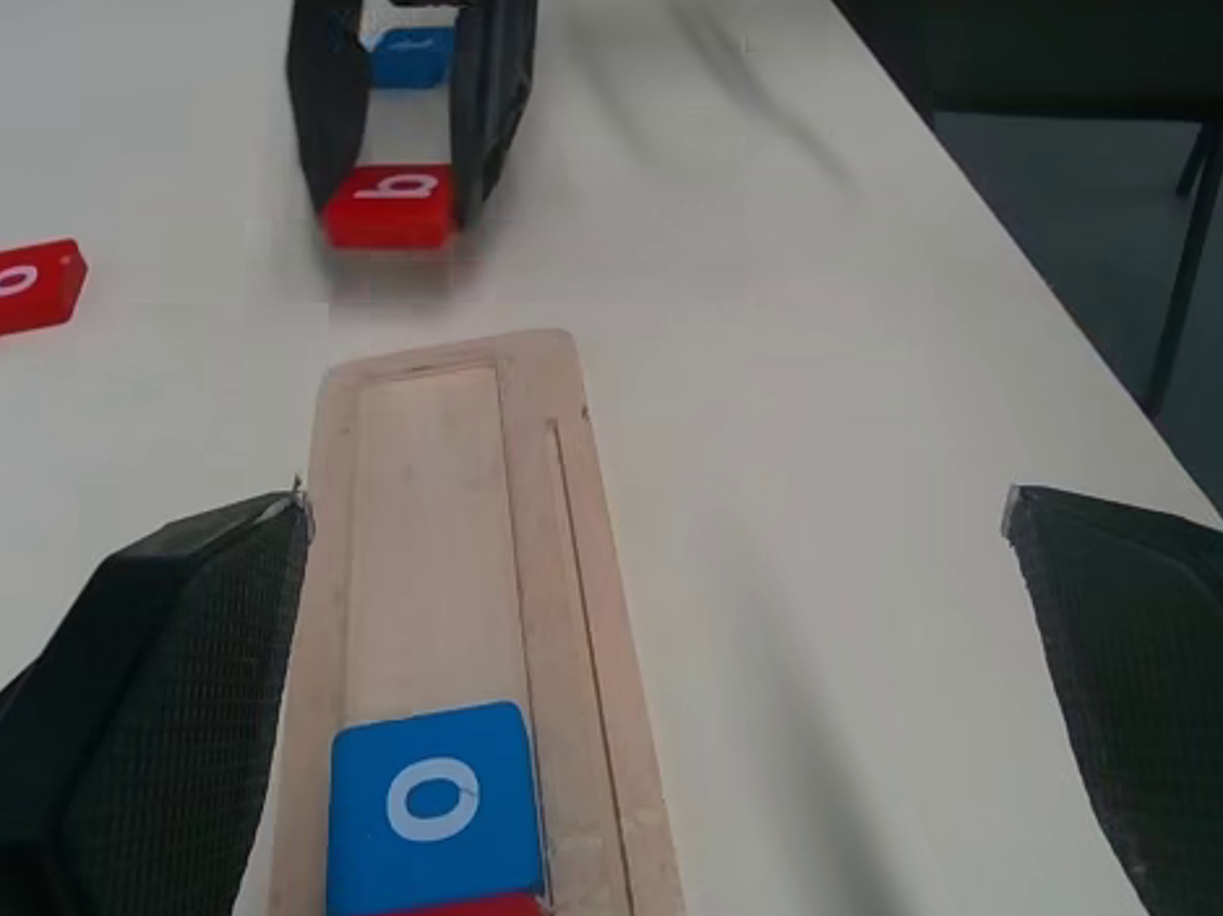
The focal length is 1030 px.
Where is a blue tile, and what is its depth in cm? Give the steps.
Position in the image: (431, 792)
Edge pixels: (331, 823), (532, 796)
Apparent size = sqrt((532 - 331)^2 + (823 - 796)^2) = 203 px
Actual size: about 3.0 cm
Distance from the camera = focal length * actual size / apparent size = 1030 * 3.0 / 203 = 15.2 cm
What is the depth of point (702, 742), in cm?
16.7
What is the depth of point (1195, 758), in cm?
7.4
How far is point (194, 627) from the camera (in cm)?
7.6
